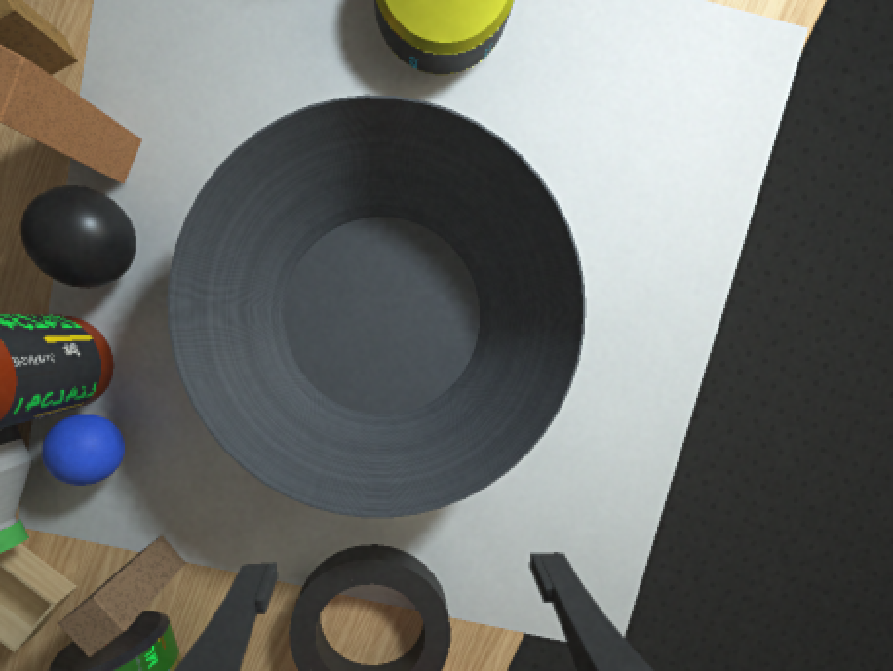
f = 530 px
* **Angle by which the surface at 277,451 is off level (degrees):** 55
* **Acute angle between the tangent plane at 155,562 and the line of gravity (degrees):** 0
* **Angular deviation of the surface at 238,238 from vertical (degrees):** 36
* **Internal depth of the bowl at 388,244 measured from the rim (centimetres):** 6.6
